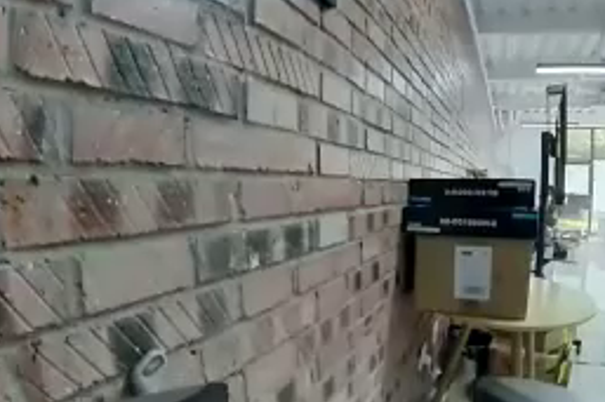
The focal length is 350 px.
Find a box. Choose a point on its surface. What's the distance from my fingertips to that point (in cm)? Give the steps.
Where the fingertips would meet: at (371, 368), depth ~ 11.0 cm
Box: at (481, 276), depth ~ 91.8 cm
Forward = object depth - fingertip depth = 91.8 - 11.0 = 80.8 cm
Right of the fingertips ~ 35.4 cm
Down from the fingertips ~ 13.9 cm
Distance = sqrt(forward**2 + right**2 + down**2) = sqrt(80.8**2 + 35.4**2 + 13.9**2) = 89.3 cm
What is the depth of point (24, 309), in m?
0.191
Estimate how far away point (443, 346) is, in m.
1.736
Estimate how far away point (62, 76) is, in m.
0.210
